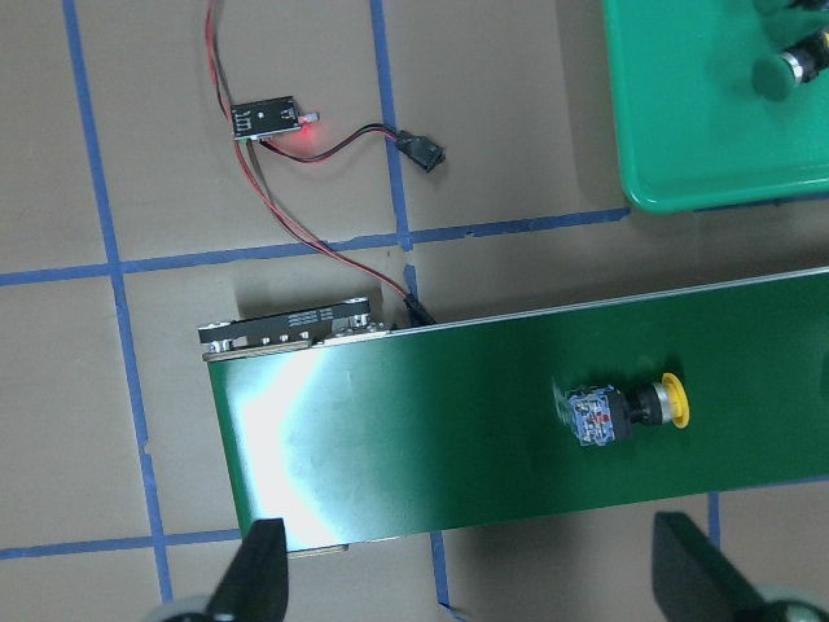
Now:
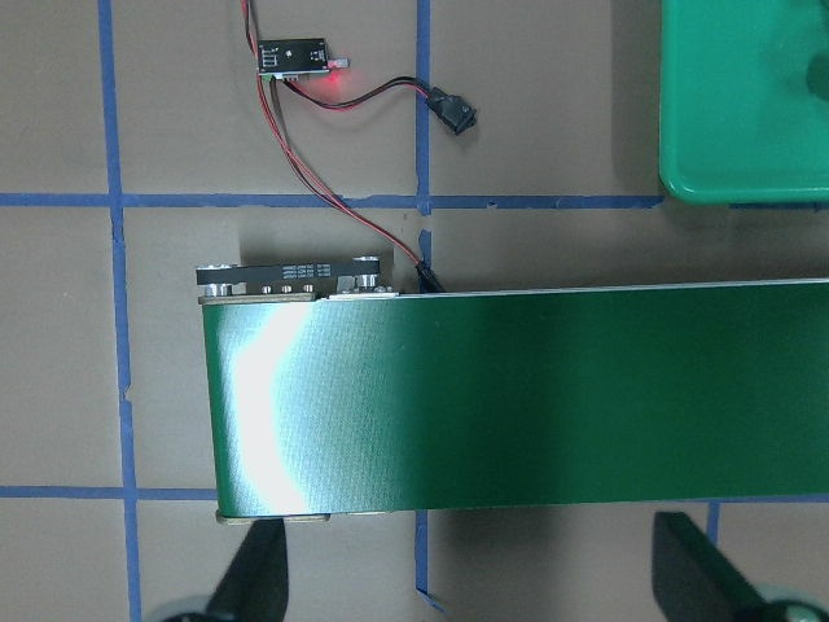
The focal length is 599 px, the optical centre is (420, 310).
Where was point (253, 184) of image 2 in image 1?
[242, 240]
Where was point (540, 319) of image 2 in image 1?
[524, 341]
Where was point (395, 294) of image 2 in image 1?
[387, 332]
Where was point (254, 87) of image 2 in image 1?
[232, 150]
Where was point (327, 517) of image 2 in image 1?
[345, 547]
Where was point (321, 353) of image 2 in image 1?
[323, 395]
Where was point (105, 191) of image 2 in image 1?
[104, 261]
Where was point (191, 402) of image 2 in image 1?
[206, 450]
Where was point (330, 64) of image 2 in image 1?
[301, 120]
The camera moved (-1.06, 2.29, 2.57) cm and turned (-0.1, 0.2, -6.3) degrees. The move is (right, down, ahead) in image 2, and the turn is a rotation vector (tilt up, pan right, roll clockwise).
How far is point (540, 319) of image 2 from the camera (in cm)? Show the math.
In image 1: (524, 341)
Lens distortion: small
Corrected for the turn = (524, 341) rotated by (0.1, -0.2, 6.3) degrees = (518, 351)
Disparity in y = 351 − 319 = 32 px
Pixels from centre = 351 − 310 = 41 px
Depth = (focal length × move down − pixels from centre × move ahead) / disparity = (599 × 2.29 − 41 × 2.57) / 32 = (1371.71 − 105.37) / 32 = 1266.34 / 32 = 39.6 cm
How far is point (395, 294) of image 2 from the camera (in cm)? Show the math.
In image 1: (387, 332)
Lens distortion: small
Corrected for the turn = (387, 332) rotated by (0.1, -0.2, 6.3) degrees = (383, 327)
Disparity in y = 327 − 294 = 33 px
Pixels from centre = 327 − 310 = 17 px
Depth = (focal length × move down − pixels from centre × move ahead) / disparity = (599 × 2.29 − 17 × 2.57) / 33 = (1371.71 − 43.69) / 33 = 1328.02 / 33 = 40.2 cm
